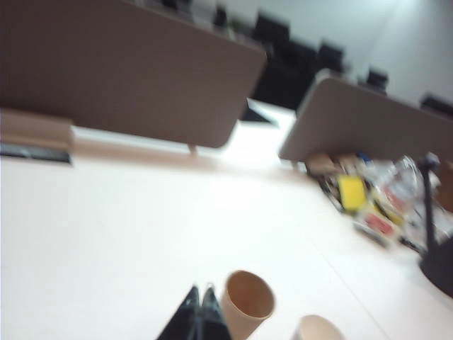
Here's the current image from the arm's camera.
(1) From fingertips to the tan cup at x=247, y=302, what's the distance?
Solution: The gap is 39.2 cm.
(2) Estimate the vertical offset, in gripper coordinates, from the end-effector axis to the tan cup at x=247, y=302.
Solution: Move 30.5 cm down.
